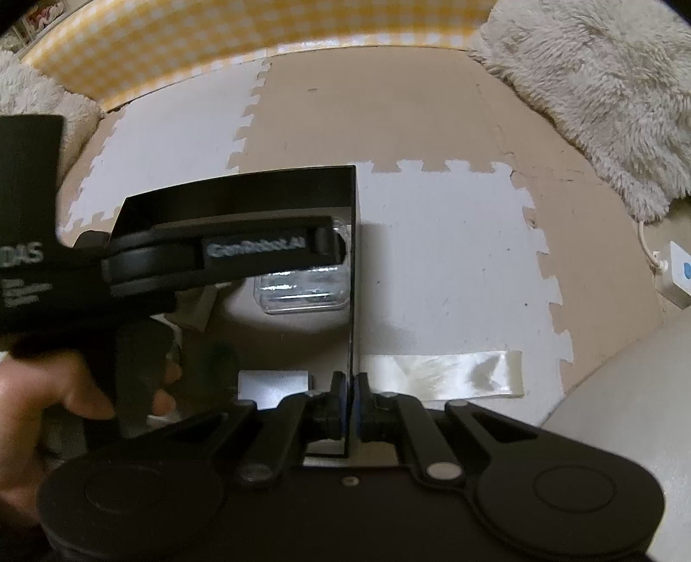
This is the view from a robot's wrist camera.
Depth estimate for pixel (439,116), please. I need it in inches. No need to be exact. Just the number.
12
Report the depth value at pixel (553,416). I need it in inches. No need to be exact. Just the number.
7
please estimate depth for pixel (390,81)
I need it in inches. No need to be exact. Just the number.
14
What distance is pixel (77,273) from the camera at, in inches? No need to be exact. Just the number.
3
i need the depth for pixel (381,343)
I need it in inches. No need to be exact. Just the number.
9
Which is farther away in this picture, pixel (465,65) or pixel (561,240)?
pixel (465,65)
